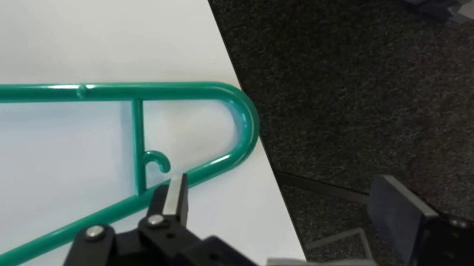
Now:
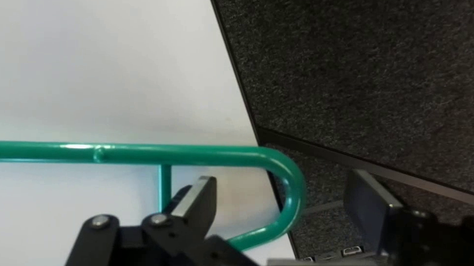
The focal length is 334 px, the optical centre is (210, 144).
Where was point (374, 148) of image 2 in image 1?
[355, 181]
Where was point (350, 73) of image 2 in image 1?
[323, 111]
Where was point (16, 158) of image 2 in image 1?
[37, 99]
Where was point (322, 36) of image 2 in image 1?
[294, 79]
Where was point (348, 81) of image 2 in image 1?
[323, 118]
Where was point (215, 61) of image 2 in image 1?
[200, 15]
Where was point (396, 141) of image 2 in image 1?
[375, 173]
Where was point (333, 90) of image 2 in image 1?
[310, 128]
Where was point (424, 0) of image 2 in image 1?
[380, 45]
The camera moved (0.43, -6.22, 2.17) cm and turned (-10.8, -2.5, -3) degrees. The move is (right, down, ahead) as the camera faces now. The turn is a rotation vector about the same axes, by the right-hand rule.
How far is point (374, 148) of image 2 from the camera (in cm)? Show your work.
Match in image 1: (355, 181)
Lens distortion: small
Corrected for the turn = (355, 181) rotated by (10.8, 2.5, 3) degrees = (371, 126)
Shift in y = 126 − 148 = -22 px
Pixels from centre = 126 − 144 = -18 px
Depth = (focal length × move down − pixels from centre × move ahead) / shift = (334 × (-6.22) − (-18) × 2.17) / (-22) = (-2077.48 − (-39.06)) / (-22) = -2038.42 / (-22) = 92.7 cm
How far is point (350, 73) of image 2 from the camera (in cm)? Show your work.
Match in image 1: (323, 111)
Lens distortion: small
Corrected for the turn = (323, 111) rotated by (10.8, 2.5, 3) degrees = (347, 51)
Shift in y = 51 − 73 = -22 px
Pixels from centre = 51 − 144 = -93 px
Depth = (focal length × move down − pixels from centre × move ahead) / shift = (334 × (-6.22) − (-93) × 2.17) / (-22) = (-2077.48 − (-201.81)) / (-22) = -1875.67 / (-22) = 85.3 cm
